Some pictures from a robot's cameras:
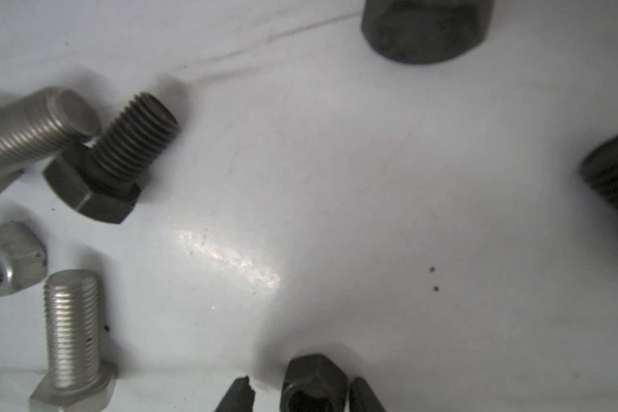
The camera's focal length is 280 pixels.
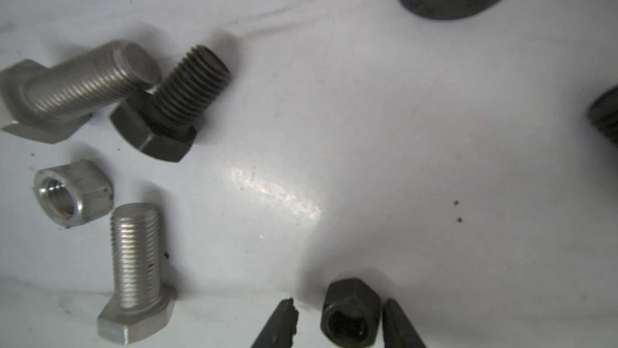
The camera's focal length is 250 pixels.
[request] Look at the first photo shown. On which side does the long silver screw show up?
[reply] left
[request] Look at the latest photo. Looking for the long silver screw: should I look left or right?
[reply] left
